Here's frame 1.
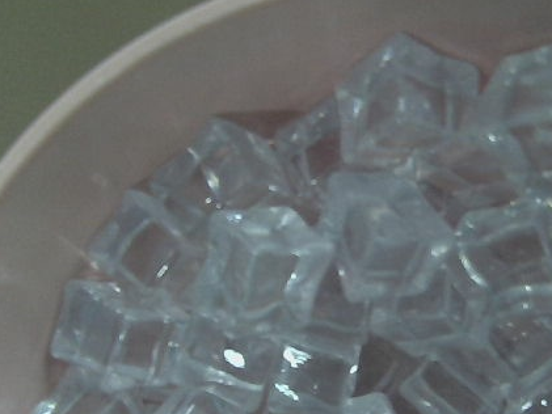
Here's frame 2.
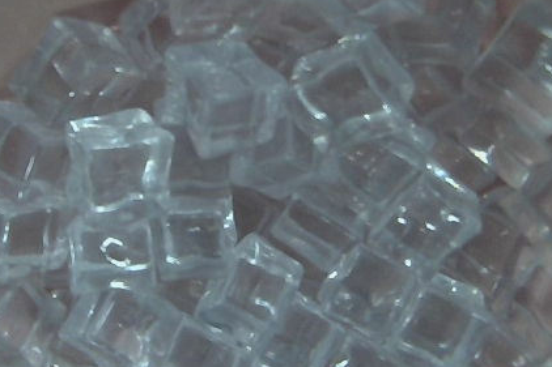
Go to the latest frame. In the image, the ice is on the left.
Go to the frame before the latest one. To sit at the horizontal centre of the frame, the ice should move left.
